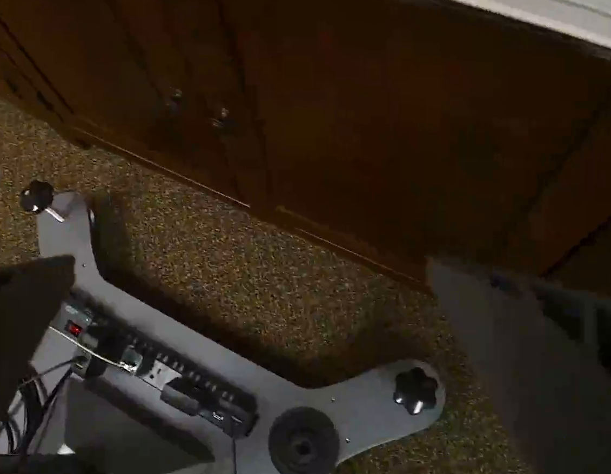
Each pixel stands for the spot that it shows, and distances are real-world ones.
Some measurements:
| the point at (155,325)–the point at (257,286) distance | 196 millimetres. |
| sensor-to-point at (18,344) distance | 88 millimetres. |
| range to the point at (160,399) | 796 millimetres. |
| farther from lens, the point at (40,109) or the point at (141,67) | The point at (40,109). |
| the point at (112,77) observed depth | 640 millimetres. |
